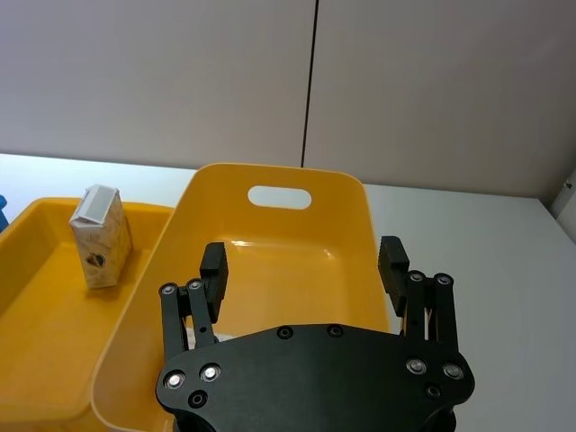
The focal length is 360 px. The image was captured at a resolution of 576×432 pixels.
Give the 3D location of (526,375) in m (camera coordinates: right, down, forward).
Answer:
(0.230, 0.156, 0.339)

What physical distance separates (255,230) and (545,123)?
427 mm

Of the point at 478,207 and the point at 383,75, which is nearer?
the point at 383,75

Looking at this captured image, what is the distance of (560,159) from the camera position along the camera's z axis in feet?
1.704

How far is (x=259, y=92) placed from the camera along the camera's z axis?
503 mm

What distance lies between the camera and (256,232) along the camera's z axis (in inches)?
18.84

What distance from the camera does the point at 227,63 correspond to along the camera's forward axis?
18.86 inches

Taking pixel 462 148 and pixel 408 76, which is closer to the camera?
pixel 408 76

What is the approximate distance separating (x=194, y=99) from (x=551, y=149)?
1.725 ft

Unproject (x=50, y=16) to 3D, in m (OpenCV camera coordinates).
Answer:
(-0.312, -0.260, 0.458)

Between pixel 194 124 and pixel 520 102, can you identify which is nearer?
pixel 520 102

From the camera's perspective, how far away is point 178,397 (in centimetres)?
10.2

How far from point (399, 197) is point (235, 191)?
0.269 meters

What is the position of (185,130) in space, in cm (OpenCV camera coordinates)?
(-16.3, -13.3, 55.7)

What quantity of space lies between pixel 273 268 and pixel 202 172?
0.148 metres

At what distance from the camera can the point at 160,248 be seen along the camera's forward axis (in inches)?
12.30

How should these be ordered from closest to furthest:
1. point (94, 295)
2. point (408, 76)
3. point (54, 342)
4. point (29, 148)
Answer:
point (54, 342)
point (94, 295)
point (408, 76)
point (29, 148)

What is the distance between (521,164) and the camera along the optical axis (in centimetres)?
53.0

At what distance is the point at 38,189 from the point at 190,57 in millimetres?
313

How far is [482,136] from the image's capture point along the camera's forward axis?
1.663ft

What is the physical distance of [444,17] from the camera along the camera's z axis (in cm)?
41.4

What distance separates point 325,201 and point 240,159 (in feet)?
0.674

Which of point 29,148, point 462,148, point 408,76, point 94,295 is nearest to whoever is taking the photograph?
point 94,295
